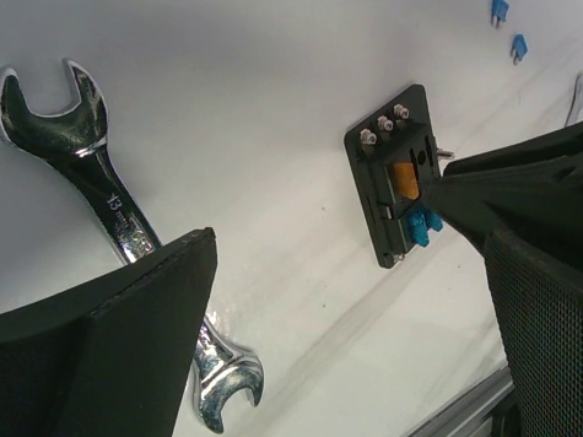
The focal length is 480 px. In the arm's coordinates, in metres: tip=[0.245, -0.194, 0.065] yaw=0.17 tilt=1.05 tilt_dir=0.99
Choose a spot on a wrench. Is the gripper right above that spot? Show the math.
Wrench: at (68, 138)
Going straight down, the gripper lands at: (217, 204)
Gap right in the image ~ -0.053 m
Gap up in the image ~ 0.030 m
Image right, in the arm's axes = (cos(yaw), sin(yaw)) = (cos(0.17), sin(0.17)) = (0.986, 0.169)
Image up, in the arm's axes = (-sin(yaw), cos(yaw)) = (-0.169, 0.986)
Move = gap right * image right + gap up * image up = -0.053 * (0.986, 0.169) + 0.030 * (-0.169, 0.986) = (-0.057, 0.021) m
Target = tip + move = (0.245, -0.194) + (-0.057, 0.021) = (0.188, -0.173) m
Length of the move = sqrt((-0.057)**2 + 0.021**2) = 0.061 m
Lined up (within 0.02 m)? 0.061 >= 0.02, so no
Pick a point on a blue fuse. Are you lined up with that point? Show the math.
Blue fuse: at (501, 5)
Going straight down, the gripper lands at: (217, 204)
Gap right in the image ~ 0.244 m
Gap up in the image ~ 0.102 m
Image right, in the arm's axes = (cos(yaw), sin(yaw)) = (cos(0.17), sin(0.17)) = (0.986, 0.169)
Image up, in the arm's axes = (-sin(yaw), cos(yaw)) = (-0.169, 0.986)
Move = gap right * image right + gap up * image up = 0.244 * (0.986, 0.169) + 0.102 * (-0.169, 0.986) = (0.223, 0.142) m
Target = tip + move = (0.245, -0.194) + (0.223, 0.142) = (0.468, -0.052) m
Length of the move = sqrt(0.223**2 + 0.142**2) = 0.264 m
Lined up (within 0.02 m)? 0.264 >= 0.02, so no
